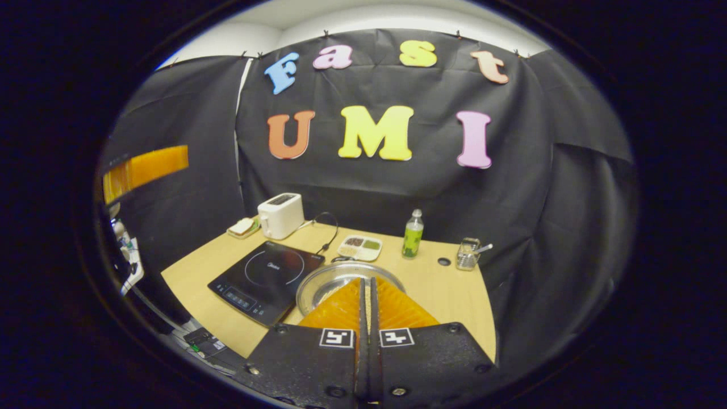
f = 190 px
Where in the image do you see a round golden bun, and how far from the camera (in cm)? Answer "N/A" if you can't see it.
N/A

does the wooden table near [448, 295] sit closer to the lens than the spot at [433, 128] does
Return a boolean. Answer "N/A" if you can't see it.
True

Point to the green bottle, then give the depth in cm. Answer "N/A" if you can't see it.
[412, 233], 62.6 cm

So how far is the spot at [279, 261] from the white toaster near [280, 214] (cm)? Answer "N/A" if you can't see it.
Roughly 25.7 cm.

